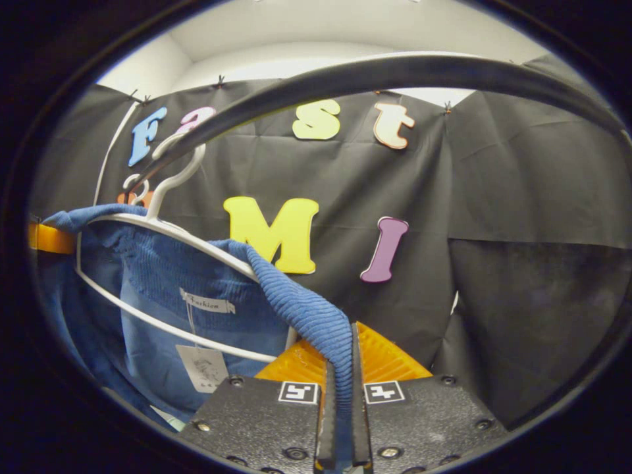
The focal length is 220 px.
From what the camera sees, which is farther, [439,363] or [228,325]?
[439,363]

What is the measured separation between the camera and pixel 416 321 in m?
0.727

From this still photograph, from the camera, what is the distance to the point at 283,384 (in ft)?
0.200

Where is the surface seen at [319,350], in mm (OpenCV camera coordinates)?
(0, 67, 95)

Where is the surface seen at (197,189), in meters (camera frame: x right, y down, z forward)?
(-0.435, -0.192, 0.659)

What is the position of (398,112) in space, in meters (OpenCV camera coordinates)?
(0.320, -0.590, 0.681)

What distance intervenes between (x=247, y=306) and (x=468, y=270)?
29.32 inches

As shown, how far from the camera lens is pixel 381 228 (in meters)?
0.729

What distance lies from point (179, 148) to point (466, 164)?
84.7 cm

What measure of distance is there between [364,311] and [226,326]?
2.238ft

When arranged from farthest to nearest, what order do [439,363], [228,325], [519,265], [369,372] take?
[439,363] → [519,265] → [228,325] → [369,372]

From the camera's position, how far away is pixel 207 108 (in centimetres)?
62.4

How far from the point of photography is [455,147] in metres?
0.655

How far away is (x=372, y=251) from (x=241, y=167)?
1.926ft

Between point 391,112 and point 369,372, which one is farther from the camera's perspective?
point 391,112

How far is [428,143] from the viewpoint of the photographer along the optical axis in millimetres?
710

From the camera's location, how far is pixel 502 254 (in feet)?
1.438

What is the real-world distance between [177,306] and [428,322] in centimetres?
88.3

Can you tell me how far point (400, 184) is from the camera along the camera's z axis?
715 mm

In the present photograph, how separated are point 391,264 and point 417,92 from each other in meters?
0.935

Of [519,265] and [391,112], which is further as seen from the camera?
[391,112]

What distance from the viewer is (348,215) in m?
0.732

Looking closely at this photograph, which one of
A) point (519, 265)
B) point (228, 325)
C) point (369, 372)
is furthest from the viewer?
point (519, 265)
